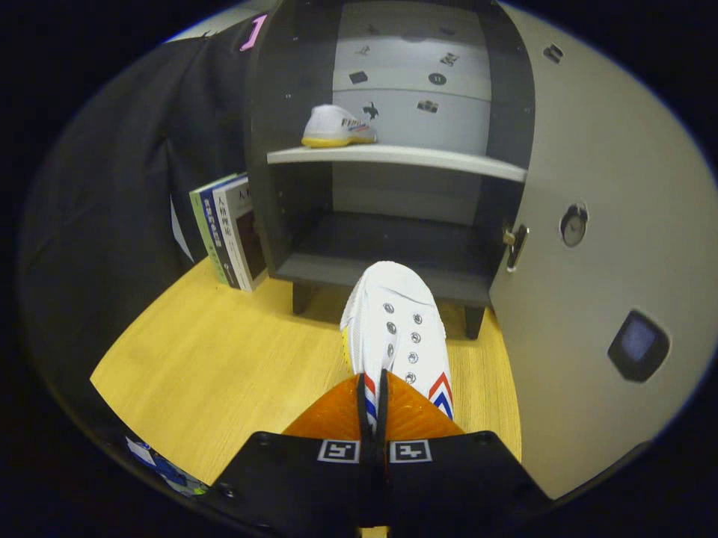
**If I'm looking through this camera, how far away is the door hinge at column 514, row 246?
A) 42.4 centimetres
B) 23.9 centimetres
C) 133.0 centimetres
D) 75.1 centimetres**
B

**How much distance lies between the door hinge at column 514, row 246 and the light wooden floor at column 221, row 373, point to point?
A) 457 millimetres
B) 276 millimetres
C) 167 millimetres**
A

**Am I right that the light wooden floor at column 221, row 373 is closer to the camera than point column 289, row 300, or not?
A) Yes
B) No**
A

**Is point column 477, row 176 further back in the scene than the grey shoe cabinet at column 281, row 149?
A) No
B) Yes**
B

